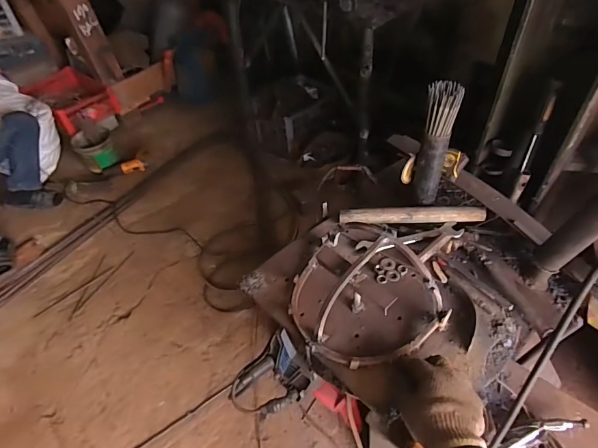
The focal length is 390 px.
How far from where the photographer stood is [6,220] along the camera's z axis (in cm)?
194.1

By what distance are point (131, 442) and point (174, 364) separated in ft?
0.854

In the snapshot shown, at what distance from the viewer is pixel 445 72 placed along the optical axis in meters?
1.957

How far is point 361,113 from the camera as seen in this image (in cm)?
153.5

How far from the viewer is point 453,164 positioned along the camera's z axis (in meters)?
0.770

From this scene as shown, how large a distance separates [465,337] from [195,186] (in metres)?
1.608

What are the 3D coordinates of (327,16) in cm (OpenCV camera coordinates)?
(9.2, -65.1, 121.2)

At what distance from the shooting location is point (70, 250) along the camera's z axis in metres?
1.839

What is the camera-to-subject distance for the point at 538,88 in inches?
26.95

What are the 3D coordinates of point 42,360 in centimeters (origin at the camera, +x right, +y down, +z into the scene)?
(-91.7, 49.3, 153.6)

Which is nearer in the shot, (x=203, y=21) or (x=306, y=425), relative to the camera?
(x=306, y=425)

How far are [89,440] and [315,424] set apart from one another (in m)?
0.716

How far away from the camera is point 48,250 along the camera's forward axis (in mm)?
1851

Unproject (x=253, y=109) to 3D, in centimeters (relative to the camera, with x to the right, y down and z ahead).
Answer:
(-22.0, -58.4, 202.2)

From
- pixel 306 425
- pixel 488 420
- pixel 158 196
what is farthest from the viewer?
pixel 158 196

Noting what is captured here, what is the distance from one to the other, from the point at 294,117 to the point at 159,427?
4.675 ft

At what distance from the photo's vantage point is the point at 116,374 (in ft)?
4.860

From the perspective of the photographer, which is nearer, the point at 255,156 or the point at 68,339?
the point at 68,339

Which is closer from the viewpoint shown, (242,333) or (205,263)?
(242,333)

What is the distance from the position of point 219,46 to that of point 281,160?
1.098 meters

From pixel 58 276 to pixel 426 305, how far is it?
64.83 inches

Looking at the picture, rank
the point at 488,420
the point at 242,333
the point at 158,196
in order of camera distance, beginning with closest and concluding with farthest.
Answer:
the point at 488,420 < the point at 242,333 < the point at 158,196

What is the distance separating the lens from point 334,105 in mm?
1969
